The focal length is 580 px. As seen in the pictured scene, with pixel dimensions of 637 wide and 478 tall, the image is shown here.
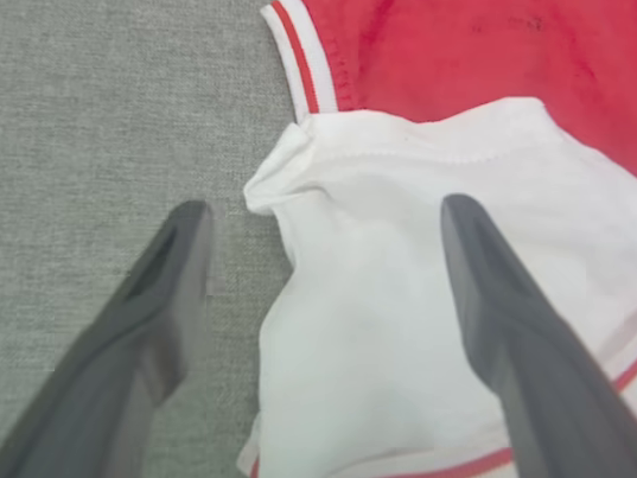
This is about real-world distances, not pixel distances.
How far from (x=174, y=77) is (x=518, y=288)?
0.150 metres

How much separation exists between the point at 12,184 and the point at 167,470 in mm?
93

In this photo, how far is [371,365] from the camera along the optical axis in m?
0.154

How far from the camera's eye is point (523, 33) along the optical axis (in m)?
0.217

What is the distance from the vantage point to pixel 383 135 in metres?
0.178

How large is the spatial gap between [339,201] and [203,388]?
6.4 centimetres

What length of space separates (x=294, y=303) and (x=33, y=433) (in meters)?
0.097

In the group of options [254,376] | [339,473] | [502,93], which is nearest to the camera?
[339,473]

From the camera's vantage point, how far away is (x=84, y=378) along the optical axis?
2.96 inches

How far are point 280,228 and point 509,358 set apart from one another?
0.342ft

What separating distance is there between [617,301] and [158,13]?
7.10 inches

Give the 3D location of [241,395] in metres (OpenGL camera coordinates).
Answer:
(-0.021, -0.042, -0.165)

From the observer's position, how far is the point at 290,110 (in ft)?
0.645

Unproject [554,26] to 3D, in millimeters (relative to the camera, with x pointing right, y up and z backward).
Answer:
(96, 86, -223)

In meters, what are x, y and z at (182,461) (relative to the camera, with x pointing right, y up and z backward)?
(-0.035, -0.057, -0.159)

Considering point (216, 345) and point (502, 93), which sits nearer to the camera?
point (216, 345)

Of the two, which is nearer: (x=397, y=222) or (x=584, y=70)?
(x=397, y=222)

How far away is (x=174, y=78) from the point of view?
19.5 centimetres

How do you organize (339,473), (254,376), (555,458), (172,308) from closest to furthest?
(555,458), (172,308), (339,473), (254,376)

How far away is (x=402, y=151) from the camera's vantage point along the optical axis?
0.573 feet

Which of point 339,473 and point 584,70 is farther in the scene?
point 584,70

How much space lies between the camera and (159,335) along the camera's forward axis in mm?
84

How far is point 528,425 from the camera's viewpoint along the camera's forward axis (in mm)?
69
